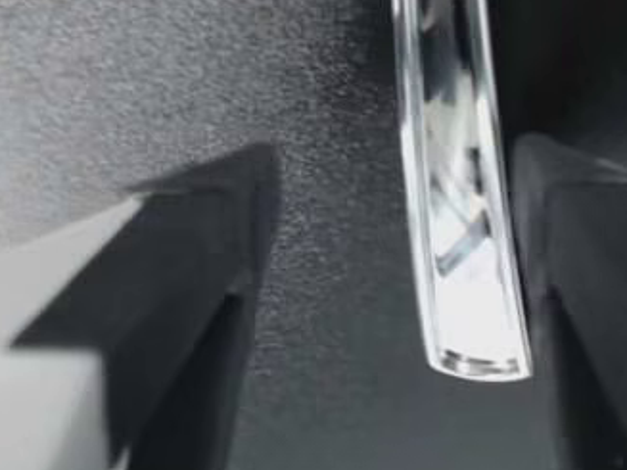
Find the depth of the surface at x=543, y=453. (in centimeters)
18.8 cm
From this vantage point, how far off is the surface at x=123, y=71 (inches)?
6.6 in
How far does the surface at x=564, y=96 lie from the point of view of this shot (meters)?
0.152 m
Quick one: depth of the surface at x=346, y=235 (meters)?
0.174 m
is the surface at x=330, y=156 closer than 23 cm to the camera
yes
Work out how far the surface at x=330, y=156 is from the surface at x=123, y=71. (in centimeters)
3.1 cm
